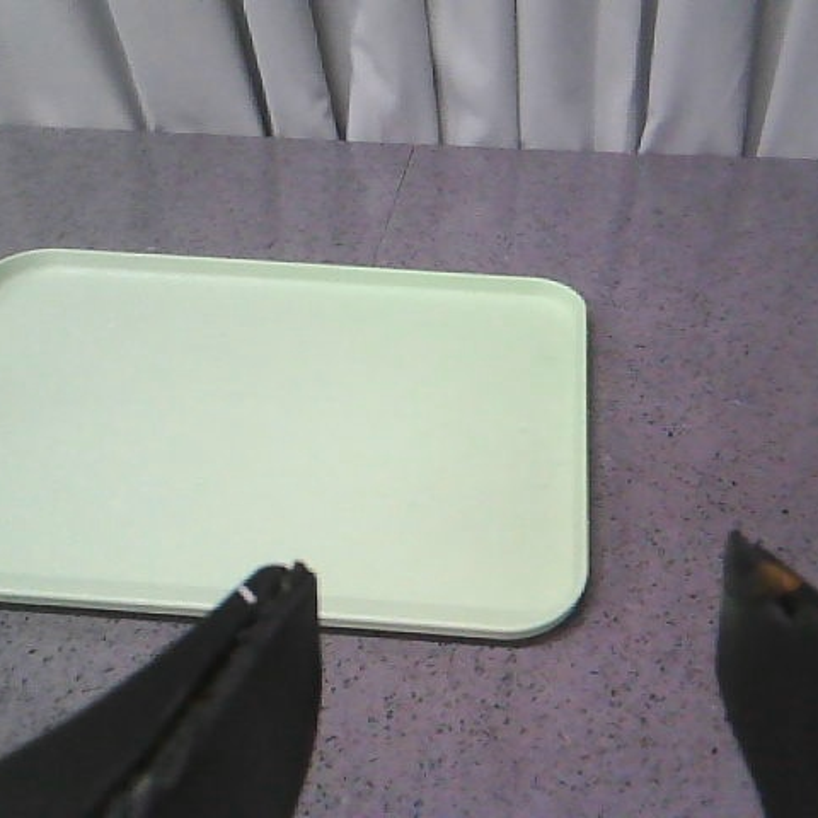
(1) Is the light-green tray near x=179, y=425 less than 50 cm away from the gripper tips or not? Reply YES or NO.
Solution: YES
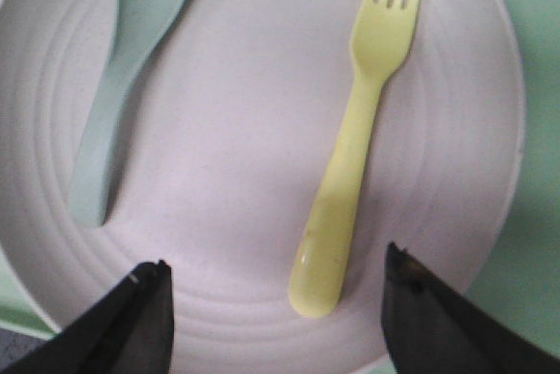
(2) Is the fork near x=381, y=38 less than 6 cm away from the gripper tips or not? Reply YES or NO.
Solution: NO
